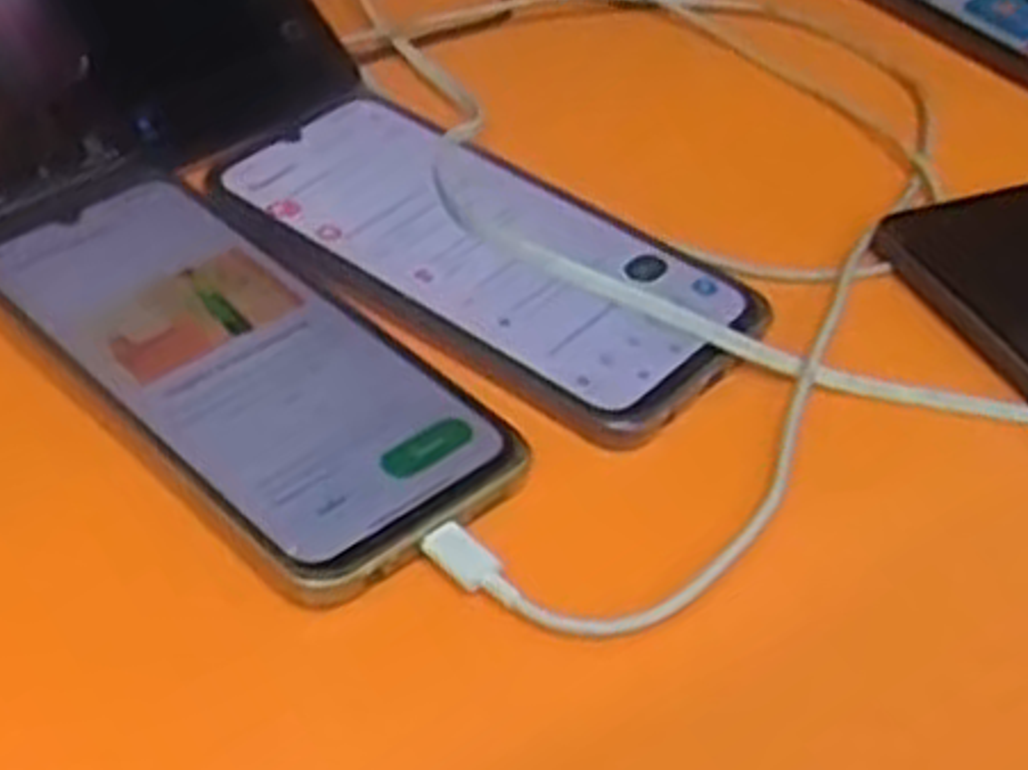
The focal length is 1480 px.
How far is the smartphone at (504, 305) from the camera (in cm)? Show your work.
Edges: (246, 149), (710, 386)
Actual span across the line of sight ≈ 16.3 cm
Span in pixels = √((710 − 246)² + (386 − 149)²) = 521 px
Distance from the camera = focal length × actual span ÷ span in pixels = 1480 × 16.3 ÷ 521 = 46.3 cm
